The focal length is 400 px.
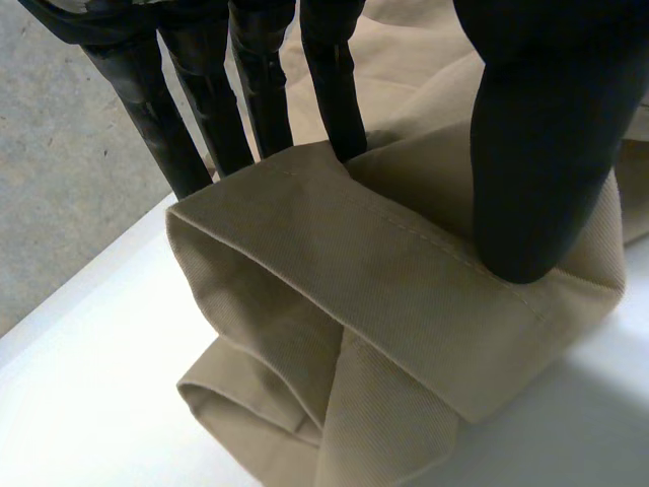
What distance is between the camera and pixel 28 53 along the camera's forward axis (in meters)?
0.495

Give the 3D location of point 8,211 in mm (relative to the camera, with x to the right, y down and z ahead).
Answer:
(-427, -48, 531)

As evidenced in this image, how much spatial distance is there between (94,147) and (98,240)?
136 millimetres

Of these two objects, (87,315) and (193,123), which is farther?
(193,123)

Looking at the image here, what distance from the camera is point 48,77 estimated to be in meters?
0.511

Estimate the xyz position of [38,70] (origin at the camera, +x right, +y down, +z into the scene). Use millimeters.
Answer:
(-367, -225, 504)

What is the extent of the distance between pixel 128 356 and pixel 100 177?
325 millimetres

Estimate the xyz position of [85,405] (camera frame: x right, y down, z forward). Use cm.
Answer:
(-20.4, 13.5, 33.6)

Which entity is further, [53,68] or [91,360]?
[53,68]

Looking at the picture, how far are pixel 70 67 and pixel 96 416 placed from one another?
44.9 centimetres

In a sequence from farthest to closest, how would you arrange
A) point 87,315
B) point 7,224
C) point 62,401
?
point 7,224 → point 87,315 → point 62,401

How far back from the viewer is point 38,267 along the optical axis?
56.5 centimetres

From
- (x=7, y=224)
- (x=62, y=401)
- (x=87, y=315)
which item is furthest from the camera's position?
(x=7, y=224)

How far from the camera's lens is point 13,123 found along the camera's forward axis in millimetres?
508

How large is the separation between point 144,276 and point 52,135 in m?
0.258

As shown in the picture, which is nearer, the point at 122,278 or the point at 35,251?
the point at 122,278

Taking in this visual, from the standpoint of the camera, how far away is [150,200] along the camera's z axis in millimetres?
607

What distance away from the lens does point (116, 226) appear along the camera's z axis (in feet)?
1.953

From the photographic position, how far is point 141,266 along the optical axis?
0.469m

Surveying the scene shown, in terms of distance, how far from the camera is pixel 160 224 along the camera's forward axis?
54.0cm

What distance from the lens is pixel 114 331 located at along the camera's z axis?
40.0 cm

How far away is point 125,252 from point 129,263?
46mm

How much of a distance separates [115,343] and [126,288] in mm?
82
